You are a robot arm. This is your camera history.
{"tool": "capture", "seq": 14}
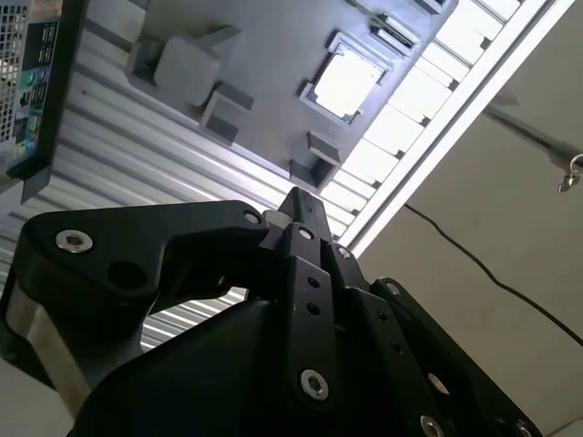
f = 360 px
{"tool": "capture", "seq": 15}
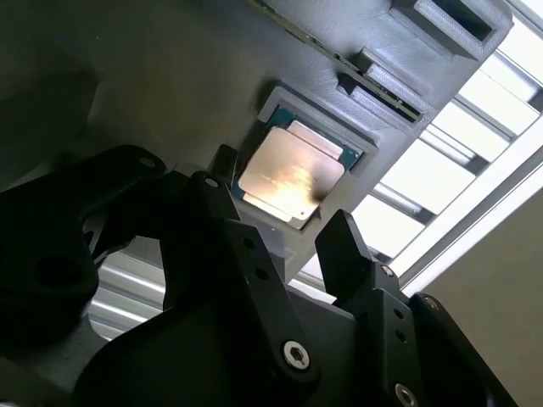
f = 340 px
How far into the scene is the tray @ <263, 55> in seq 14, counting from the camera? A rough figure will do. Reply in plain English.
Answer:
The distance from the camera to the tray @ <263, 55> in seq 14 is 313 mm.
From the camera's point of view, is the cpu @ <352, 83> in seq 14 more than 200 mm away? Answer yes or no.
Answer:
Yes
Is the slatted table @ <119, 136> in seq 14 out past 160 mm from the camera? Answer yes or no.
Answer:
Yes
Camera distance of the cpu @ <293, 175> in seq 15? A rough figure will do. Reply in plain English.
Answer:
Judging by eye, the cpu @ <293, 175> in seq 15 is 162 mm from the camera.
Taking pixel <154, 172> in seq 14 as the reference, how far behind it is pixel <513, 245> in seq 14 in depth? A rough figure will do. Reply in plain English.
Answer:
How much farther pixel <513, 245> in seq 14 is than pixel <154, 172> in seq 14 from the camera: 1031 mm.
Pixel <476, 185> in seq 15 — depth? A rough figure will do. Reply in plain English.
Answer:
Judging by eye, pixel <476, 185> in seq 15 is 189 mm from the camera.
